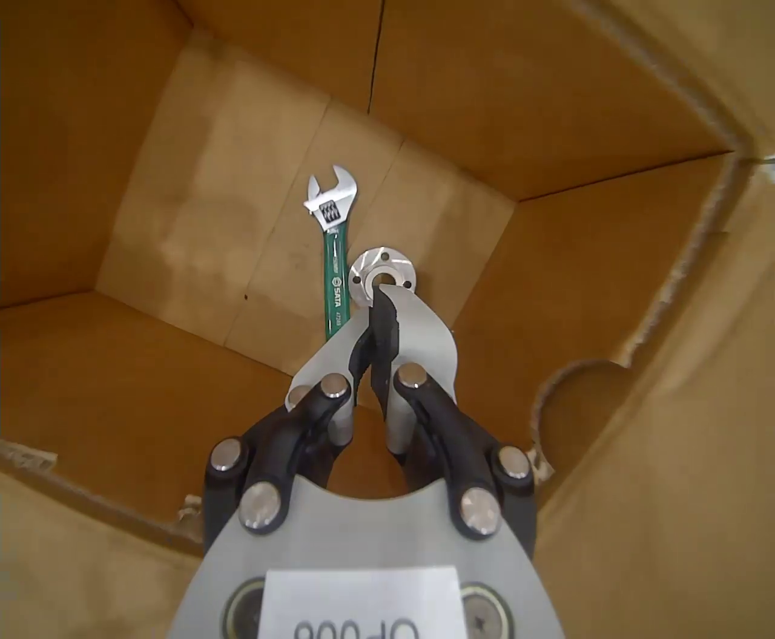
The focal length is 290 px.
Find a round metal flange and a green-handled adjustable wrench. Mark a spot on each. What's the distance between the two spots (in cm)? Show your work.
Round metal flange: at (383, 260), depth ≈ 24.5 cm
Green-handled adjustable wrench: at (332, 205), depth ≈ 23.2 cm
Offset in the image plane ≈ 5.9 cm
Depth offset = 24.5 − 23.2 = 1.3 cm
Straight-line distance = √(offset in the image plane² + depth offset²) = √(5.9² + 1.3²) = 6.0 cm
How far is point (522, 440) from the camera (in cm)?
14.1
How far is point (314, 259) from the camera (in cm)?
24.5
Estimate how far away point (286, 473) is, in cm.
6.4
